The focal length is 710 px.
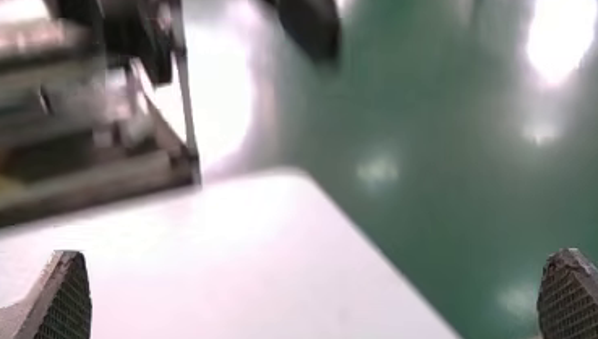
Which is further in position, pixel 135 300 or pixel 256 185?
pixel 256 185

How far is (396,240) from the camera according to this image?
2302mm

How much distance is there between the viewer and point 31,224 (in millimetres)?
1662

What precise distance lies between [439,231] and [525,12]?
2157 mm

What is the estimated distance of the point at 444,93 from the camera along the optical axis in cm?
320.5

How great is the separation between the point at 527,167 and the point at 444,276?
724 millimetres

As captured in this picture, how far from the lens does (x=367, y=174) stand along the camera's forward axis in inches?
104.63

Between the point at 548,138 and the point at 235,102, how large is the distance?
52.03 inches

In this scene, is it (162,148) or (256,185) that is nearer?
(256,185)

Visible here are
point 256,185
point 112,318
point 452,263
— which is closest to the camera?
point 112,318

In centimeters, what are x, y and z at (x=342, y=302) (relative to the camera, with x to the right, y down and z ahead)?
(5.5, 17.1, 90.0)

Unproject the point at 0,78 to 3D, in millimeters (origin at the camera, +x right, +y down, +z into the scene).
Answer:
(-620, -187, 1459)

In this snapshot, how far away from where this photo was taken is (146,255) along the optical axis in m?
0.995

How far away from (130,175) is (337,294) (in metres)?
0.946

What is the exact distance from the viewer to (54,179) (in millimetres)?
1728

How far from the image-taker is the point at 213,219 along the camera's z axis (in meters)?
1.066

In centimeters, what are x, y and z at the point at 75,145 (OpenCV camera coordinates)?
(-59.8, -6.3, 187.3)

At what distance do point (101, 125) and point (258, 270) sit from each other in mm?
1149

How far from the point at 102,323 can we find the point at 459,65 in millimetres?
2846

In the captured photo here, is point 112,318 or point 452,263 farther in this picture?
point 452,263

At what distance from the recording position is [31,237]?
3.433 feet

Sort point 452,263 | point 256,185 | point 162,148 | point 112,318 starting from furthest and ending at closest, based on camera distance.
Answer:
point 452,263
point 162,148
point 256,185
point 112,318

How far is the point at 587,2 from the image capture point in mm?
4147
